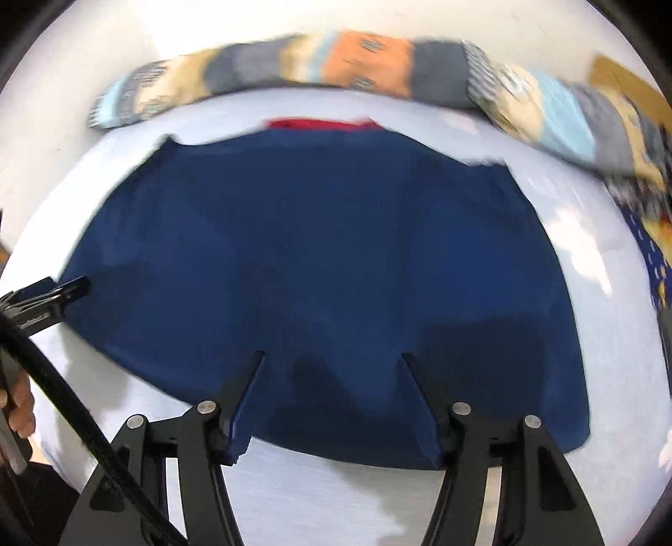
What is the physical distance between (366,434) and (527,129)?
53.1 cm

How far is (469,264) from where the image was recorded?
161 millimetres

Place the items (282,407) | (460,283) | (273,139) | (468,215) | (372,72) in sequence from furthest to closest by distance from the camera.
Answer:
(372,72) → (273,139) → (468,215) → (460,283) → (282,407)

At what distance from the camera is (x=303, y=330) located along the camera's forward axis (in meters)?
0.139

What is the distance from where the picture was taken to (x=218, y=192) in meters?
0.198

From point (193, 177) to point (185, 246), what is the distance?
9.6 cm

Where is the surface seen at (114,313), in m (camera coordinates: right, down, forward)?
(-0.167, 0.019, 0.145)

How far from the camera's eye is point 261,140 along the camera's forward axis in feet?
0.771

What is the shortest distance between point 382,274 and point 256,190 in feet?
0.403

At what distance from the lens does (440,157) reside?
0.754ft

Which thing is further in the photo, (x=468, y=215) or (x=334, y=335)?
(x=468, y=215)

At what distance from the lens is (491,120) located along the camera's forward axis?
339 millimetres

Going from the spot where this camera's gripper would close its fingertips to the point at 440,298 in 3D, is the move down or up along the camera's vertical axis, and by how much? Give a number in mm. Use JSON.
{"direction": "up", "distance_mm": 30}

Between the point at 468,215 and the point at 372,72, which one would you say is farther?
the point at 372,72

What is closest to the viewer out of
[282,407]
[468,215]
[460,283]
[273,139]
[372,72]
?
[282,407]

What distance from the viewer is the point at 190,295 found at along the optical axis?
0.152 metres

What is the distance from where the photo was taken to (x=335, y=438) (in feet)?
0.378

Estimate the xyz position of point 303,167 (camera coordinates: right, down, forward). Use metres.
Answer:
(-0.025, -0.104, 0.204)

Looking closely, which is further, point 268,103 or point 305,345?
point 268,103

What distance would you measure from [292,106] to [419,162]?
26.6 cm

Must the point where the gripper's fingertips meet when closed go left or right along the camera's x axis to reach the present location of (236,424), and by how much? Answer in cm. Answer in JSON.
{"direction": "left", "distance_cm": 3.0}

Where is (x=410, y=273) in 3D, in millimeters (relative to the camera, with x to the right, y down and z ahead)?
(49, -10, 156)

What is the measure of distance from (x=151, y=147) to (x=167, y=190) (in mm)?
227

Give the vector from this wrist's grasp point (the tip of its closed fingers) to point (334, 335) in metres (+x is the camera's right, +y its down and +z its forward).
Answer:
(0.000, -0.012, 0.008)

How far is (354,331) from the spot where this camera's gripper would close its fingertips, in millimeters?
20

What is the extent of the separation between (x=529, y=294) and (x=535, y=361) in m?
0.050

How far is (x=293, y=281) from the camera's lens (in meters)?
0.152
